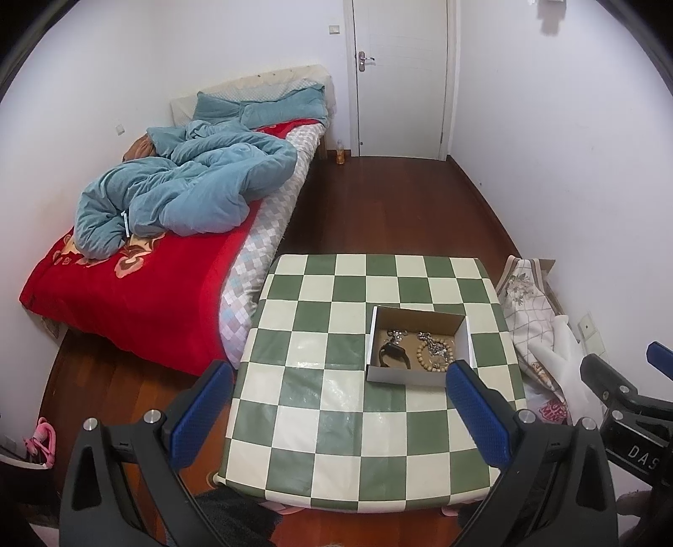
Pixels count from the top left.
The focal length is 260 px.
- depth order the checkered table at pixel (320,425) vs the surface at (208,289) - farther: The surface at (208,289)
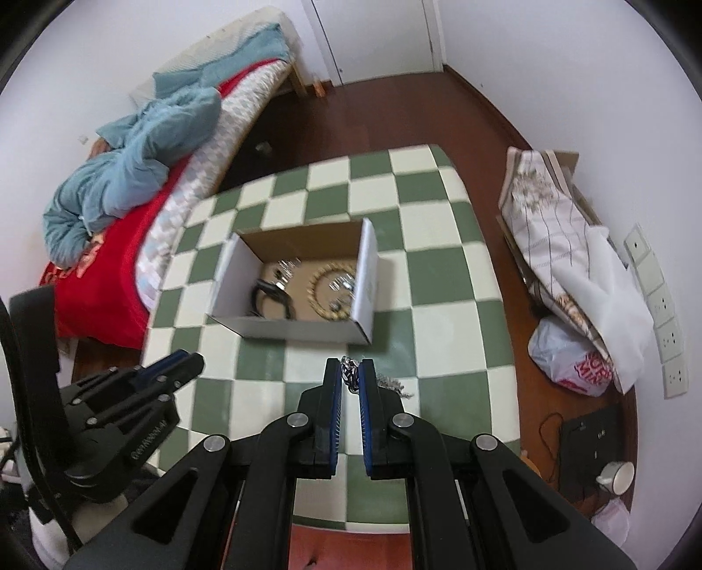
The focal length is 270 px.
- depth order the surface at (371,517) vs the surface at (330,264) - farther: The surface at (330,264)
